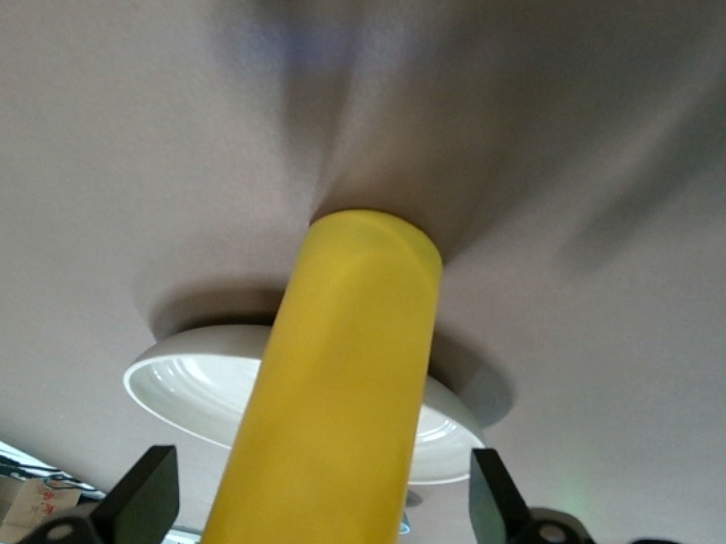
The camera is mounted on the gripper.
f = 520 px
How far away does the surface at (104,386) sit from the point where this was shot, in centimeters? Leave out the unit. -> 38.5
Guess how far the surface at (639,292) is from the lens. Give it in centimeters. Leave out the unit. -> 16.5
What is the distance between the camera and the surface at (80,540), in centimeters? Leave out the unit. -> 10.3
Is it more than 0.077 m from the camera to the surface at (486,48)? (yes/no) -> Yes.
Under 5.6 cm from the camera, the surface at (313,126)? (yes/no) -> No.
